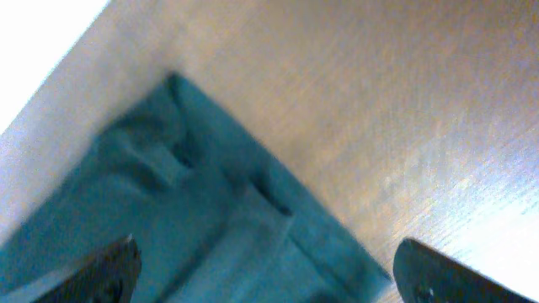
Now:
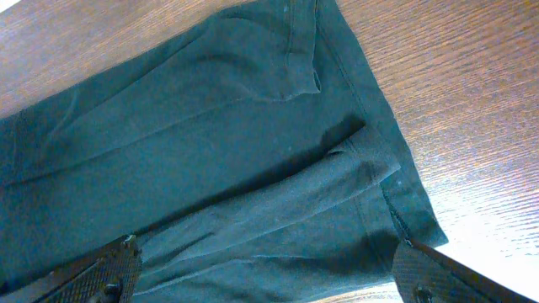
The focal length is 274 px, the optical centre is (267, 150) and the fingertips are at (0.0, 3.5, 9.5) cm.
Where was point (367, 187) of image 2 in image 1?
[276, 248]
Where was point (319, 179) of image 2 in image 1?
[228, 258]
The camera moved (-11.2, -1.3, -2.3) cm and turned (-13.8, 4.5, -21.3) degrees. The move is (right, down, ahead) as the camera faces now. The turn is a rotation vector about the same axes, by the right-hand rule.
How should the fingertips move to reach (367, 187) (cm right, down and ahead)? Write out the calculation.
Same point in image 1: (276, 248)
Lens distortion: small
Corrected for the turn = (276, 248) rotated by (13.8, -4.5, 21.3) degrees = (232, 173)
Shift in x = 232 − 367 = -135 px
Pixels from centre = 232 − 267 = -35 px
Depth = (focal length × move right − pixels from centre × move ahead) / shift = (274 × (-11.2) − (-35) × (-2.3)) / (-135) = (-3068.8 − 80.5) / (-135) = -3149.3 / (-135) = 23.3 cm
Right of the camera = (x − centre x) × depth / focal length = (367 − 267) × 23.3 / 274 = 8.5 cm
Down from the camera = (y − centre y) × depth / focal length = (187 − 150) × 23.3 / 274 = 3.1 cm
Offset = (right, down, depth) − fingertips = (8.5, 3.1, 23.3) − (0.0, 3.5, 9.5) = (8.5, -0.4, 13.8) cm
Between the fingers? no
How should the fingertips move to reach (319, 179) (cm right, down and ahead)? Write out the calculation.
Same point in image 1: (228, 258)
Lens distortion: small
Corrected for the turn = (228, 258) rotated by (13.8, -4.5, 21.3) degrees = (185, 166)
Shift in x = 185 − 319 = -134 px
Pixels from centre = 185 − 267 = -82 px
Depth = (focal length × move right − pixels from centre × move ahead) / shift = (274 × (-11.2) − (-82) × (-2.3)) / (-134) = (-3068.8 − 188.6) / (-134) = -3257.4 / (-134) = 24.3 cm
Right of the camera = (x − centre x) × depth / focal length = (319 − 267) × 24.3 / 274 = 4.6 cm
Down from the camera = (y − centre y) × depth / focal length = (179 − 150) × 24.3 / 274 = 2.6 cm
Offset = (right, down, depth) − fingertips = (4.6, 2.6, 24.3) − (0.0, 3.5, 9.5) = (4.6, -0.9, 14.8) cm
Between the fingers? no
